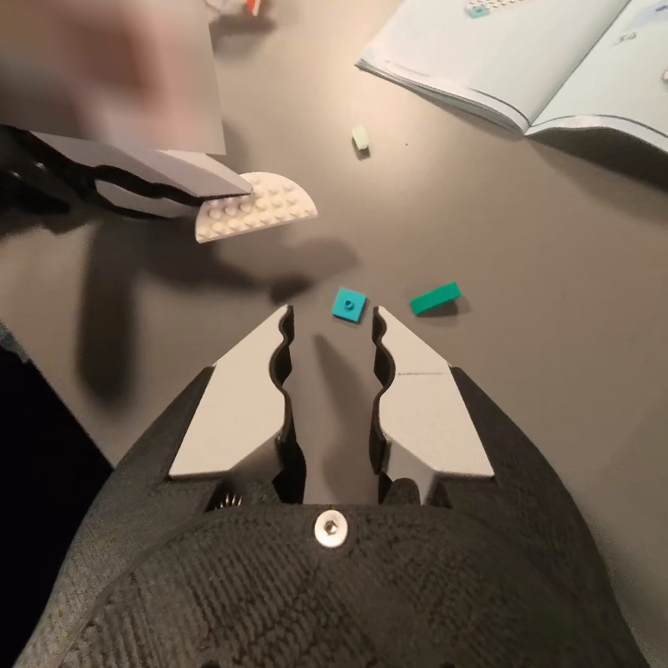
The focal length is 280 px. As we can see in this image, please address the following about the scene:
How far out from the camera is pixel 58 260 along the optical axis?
218 millimetres

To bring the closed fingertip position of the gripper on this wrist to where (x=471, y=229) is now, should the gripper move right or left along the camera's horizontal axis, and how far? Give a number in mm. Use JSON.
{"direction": "right", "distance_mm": 79}

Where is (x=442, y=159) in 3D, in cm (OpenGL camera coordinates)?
(6.6, 10.7, -17.2)

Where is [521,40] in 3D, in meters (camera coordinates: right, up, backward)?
(0.113, 0.176, -0.169)

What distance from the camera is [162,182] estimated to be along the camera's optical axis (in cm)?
13.9

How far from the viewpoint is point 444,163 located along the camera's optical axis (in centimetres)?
17.1

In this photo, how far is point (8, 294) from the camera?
0.726 feet

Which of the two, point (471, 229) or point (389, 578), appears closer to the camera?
point (389, 578)

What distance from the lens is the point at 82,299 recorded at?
20.6cm

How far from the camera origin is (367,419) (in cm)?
15.1

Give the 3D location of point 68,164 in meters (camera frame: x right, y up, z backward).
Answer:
(-0.147, 0.094, -0.155)

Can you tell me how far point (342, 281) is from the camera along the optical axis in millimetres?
169

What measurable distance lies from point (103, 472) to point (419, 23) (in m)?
0.440

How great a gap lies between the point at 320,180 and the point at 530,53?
14.2 cm

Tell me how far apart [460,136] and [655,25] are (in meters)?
0.099

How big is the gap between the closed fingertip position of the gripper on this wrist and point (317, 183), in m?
0.093

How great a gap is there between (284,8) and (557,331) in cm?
31.0

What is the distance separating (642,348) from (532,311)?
4.8cm

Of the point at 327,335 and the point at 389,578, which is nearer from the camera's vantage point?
the point at 389,578

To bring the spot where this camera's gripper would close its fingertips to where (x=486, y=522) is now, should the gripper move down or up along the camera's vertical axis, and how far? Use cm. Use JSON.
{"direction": "down", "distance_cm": 5.0}

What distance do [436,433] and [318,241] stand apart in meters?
0.140

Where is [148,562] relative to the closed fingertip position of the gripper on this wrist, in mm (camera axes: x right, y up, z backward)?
(-30, -51, 107)

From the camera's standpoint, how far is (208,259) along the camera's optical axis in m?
0.191

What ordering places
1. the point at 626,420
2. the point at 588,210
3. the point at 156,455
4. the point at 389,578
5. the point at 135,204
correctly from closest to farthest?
1. the point at 389,578
2. the point at 156,455
3. the point at 626,420
4. the point at 588,210
5. the point at 135,204

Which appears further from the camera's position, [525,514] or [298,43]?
[298,43]

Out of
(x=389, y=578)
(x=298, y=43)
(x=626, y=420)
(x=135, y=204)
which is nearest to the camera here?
(x=389, y=578)

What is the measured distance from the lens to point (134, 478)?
6.2cm
